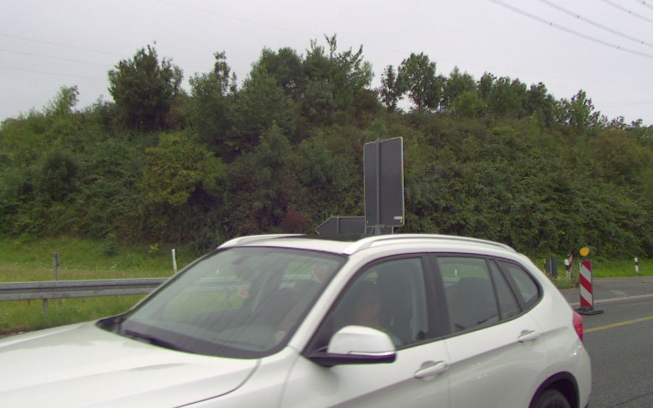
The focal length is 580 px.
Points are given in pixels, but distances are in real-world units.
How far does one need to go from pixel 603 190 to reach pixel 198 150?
104 feet

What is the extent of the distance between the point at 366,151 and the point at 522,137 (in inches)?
1521

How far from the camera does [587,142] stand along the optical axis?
58204 millimetres

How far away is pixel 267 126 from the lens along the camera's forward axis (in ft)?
128

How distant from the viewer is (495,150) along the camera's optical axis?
46738 millimetres

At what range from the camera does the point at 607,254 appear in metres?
41.6

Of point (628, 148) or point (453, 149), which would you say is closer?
point (453, 149)

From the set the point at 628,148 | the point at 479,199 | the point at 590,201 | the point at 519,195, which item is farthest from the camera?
the point at 628,148

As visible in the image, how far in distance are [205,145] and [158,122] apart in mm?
13035

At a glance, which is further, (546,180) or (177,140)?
(546,180)

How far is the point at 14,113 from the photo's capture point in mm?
55318

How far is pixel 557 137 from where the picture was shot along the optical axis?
197ft

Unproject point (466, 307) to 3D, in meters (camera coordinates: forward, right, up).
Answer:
(3.73, 0.87, -0.63)

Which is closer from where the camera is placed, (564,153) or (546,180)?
(546,180)

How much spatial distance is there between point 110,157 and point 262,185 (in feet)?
40.8

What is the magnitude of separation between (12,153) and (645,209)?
4809cm

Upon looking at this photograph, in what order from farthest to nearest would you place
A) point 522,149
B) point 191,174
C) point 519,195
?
point 522,149 → point 519,195 → point 191,174

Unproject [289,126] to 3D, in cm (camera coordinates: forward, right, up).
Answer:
(4050, -271, 513)

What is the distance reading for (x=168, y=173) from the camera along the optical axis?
3222 cm

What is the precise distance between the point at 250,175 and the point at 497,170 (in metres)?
17.0

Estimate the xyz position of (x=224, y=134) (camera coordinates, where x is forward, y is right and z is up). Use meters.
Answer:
(41.00, -7.28, 4.74)

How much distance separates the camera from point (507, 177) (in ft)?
136

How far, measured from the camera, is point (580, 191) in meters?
42.8
